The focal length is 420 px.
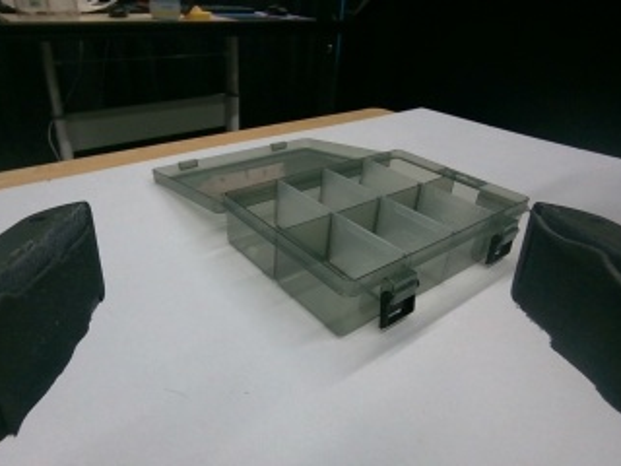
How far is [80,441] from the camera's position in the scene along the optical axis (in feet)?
0.562

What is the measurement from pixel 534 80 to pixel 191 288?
2.744 feet

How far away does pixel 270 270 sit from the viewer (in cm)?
28.5

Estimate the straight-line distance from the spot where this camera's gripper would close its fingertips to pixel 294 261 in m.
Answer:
0.141

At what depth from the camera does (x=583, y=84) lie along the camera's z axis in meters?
0.770

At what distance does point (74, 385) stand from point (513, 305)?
0.858ft

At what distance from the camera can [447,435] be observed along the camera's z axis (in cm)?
19.4

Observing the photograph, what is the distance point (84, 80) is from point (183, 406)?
175.0cm

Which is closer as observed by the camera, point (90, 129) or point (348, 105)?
point (348, 105)

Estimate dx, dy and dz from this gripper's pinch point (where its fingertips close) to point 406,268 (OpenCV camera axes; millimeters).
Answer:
(58, 25, 139)

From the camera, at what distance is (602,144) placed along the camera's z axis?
2.458ft

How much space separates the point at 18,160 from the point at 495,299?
1.735 metres

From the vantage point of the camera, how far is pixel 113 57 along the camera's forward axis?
5.256ft

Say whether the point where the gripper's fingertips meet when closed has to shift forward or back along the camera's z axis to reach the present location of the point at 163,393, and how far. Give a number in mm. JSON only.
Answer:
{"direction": "forward", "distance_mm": 90}

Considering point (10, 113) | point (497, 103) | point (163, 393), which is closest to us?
point (163, 393)

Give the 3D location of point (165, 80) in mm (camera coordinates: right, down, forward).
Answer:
(-617, -650, 1749)

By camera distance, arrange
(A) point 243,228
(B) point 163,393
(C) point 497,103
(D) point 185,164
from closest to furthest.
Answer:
(B) point 163,393 < (A) point 243,228 < (D) point 185,164 < (C) point 497,103

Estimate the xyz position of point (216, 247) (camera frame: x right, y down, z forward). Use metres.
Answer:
(-0.072, 0.011, 0.316)

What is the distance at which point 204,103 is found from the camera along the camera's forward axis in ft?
5.867

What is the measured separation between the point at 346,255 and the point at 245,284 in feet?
0.231

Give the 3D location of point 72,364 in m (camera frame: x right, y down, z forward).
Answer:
(-0.122, 0.067, 0.207)

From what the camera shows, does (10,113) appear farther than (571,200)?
Yes

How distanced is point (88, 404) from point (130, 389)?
0.020 meters

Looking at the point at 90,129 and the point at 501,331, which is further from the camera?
the point at 90,129

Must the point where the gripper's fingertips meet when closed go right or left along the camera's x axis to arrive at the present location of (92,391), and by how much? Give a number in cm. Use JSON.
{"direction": "left", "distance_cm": 10.1}

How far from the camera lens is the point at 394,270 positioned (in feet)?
0.791

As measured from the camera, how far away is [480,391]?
0.718 feet
